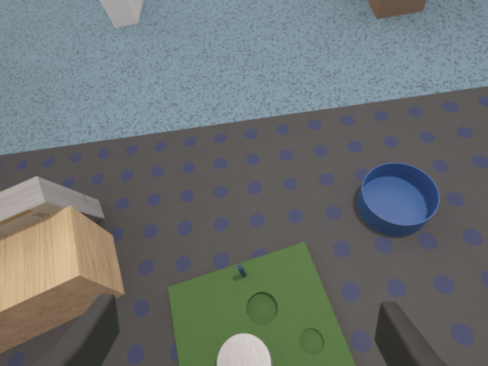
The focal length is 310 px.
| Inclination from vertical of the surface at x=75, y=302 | 0 degrees |
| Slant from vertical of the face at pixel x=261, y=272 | 90 degrees |
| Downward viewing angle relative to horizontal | 58 degrees |
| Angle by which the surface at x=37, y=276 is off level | 0 degrees |
